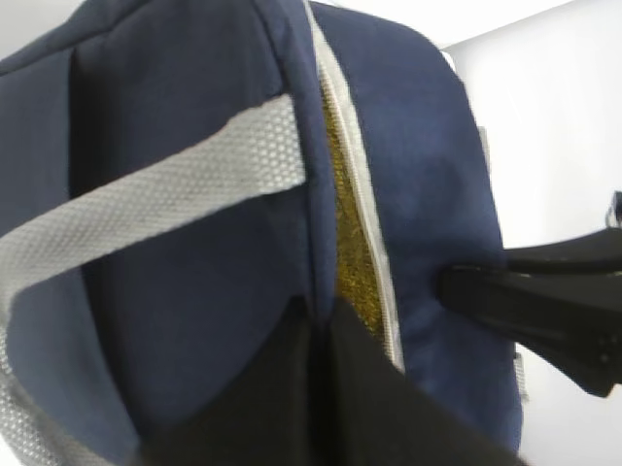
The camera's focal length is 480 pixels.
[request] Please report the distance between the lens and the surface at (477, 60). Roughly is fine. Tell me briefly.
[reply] Approximately 718 mm.
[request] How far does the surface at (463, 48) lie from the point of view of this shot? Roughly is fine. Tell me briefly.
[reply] 729 mm.
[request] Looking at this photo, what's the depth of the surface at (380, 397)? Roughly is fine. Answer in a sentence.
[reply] That's 74 mm.
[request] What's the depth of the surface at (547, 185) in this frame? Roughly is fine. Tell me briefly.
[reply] 673 mm or so.
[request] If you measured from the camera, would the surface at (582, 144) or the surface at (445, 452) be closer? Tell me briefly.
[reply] Going with the surface at (445, 452).
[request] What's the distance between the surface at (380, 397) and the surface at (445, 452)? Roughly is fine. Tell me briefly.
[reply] Just about 17 mm.
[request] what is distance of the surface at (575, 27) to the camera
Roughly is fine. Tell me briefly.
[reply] 631 mm or so.
